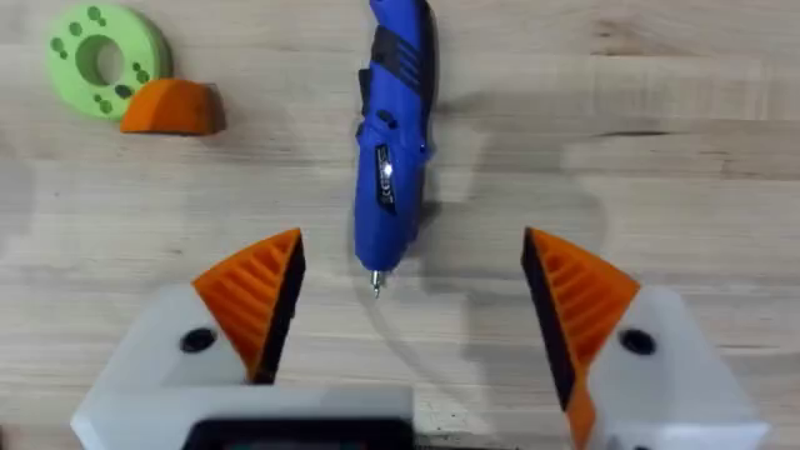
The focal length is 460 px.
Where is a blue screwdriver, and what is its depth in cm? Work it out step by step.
Position in the image: (398, 79)
Edges: (358, 147), (431, 150)
Span in pixels = sqrt((431 - 358)**2 + (150 - 147)**2) = 73 px
Physical span ~ 5.3 cm
Depth = focal length * physical span / span in pixels = 460 * 5.3 / 73 = 33.4 cm
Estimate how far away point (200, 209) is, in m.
0.38
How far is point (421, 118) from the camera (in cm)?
33.2
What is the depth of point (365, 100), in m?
0.34
